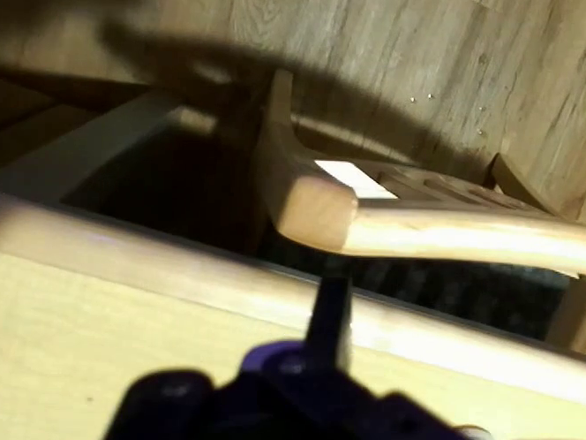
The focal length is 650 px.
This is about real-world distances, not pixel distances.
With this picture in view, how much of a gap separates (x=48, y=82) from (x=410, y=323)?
908 millimetres

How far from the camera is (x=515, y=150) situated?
1.22 m

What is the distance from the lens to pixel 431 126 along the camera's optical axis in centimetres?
119.8

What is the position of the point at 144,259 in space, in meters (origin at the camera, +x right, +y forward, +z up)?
(-0.090, 0.420, -0.024)

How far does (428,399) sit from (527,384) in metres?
0.07

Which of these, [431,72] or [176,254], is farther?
[431,72]

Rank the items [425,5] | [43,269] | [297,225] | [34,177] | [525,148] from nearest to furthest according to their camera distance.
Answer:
[297,225]
[43,269]
[34,177]
[425,5]
[525,148]

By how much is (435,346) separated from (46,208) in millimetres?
265

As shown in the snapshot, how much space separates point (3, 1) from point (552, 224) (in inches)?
41.45

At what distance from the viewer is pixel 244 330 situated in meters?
0.43

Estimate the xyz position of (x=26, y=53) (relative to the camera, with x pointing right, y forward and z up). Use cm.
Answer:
(-42.5, 114.5, 27.0)

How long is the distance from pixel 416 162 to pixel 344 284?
3.613ft

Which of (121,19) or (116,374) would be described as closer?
(116,374)

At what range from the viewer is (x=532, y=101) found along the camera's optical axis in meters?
1.19

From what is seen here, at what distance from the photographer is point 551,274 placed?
784 mm

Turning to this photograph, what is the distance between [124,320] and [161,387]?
33.0 cm

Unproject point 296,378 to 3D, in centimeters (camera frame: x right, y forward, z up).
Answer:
(0.1, 11.2, -2.7)

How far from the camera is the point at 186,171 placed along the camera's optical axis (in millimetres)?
1207

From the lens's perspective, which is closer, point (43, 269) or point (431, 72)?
point (43, 269)

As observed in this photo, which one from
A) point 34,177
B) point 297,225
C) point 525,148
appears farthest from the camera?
point 525,148

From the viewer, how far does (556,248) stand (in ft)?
1.02

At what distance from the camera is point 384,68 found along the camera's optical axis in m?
1.16

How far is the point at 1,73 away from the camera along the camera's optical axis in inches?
45.43
